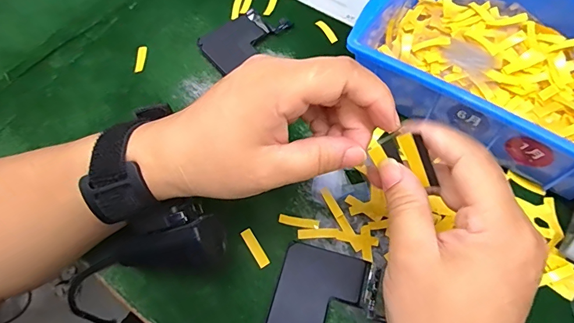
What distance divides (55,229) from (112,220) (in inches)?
1.56

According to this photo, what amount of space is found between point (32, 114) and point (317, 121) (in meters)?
0.27

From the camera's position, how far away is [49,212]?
0.724 feet

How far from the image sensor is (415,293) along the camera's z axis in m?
0.16

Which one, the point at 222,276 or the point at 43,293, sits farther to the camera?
the point at 43,293

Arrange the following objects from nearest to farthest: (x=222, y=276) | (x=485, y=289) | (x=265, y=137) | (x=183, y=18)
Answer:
1. (x=485, y=289)
2. (x=265, y=137)
3. (x=222, y=276)
4. (x=183, y=18)

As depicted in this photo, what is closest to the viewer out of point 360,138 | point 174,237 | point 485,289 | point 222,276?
point 485,289

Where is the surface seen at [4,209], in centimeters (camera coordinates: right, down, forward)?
(-16.3, 2.7, 22.5)

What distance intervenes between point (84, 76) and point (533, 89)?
0.37 meters

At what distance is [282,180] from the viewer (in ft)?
0.63

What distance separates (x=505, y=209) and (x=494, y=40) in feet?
0.67

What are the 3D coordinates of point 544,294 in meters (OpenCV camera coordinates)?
(0.166, 0.086, 0.255)

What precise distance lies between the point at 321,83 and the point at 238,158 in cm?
5.1

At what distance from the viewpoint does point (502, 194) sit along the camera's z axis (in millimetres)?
160

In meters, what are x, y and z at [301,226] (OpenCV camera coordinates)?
(0.010, 0.047, 0.285)

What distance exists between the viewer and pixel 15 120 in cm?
34.4

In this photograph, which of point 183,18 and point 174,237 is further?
point 183,18

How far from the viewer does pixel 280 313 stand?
0.26 meters

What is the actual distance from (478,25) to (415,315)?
254mm

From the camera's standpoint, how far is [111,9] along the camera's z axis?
389mm

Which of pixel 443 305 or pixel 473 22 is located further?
pixel 473 22

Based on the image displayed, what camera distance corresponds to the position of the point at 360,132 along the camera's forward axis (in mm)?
205

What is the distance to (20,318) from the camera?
95.2cm
